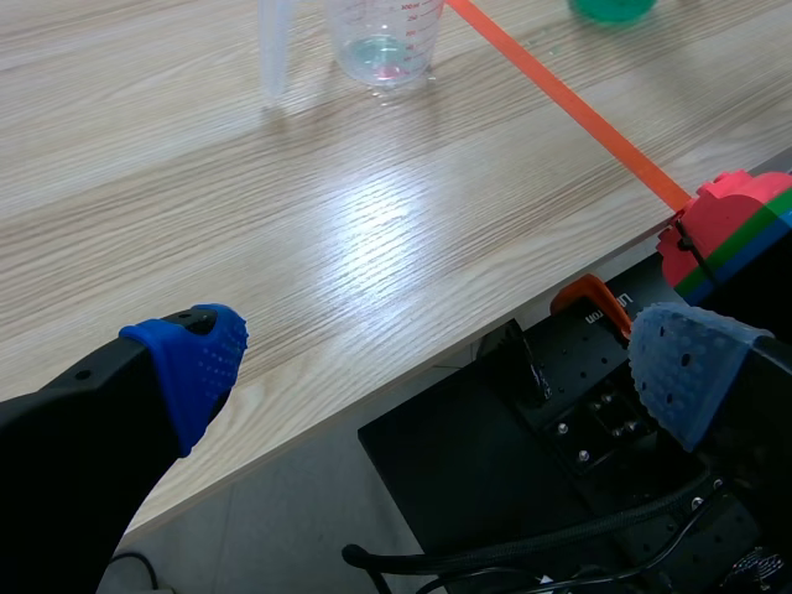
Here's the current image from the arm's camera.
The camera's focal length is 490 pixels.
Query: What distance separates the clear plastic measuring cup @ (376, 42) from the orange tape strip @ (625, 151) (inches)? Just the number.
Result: 7.4
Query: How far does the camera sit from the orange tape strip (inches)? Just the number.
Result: 13.4
